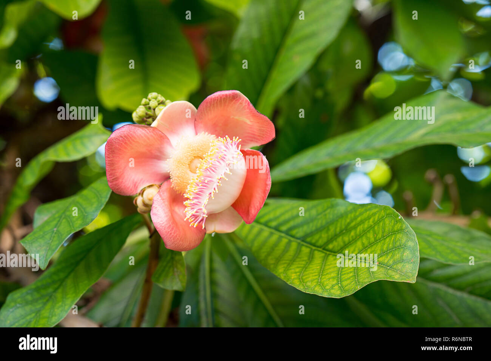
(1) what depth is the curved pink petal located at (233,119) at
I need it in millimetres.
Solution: 282 mm.
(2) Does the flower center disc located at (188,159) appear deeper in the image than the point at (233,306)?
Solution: No.
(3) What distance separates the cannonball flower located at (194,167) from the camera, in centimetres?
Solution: 27.4 cm.
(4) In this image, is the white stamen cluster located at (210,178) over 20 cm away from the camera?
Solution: Yes.
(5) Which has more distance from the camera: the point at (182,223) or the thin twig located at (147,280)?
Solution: The thin twig located at (147,280).
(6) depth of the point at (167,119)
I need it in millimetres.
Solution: 275 mm.
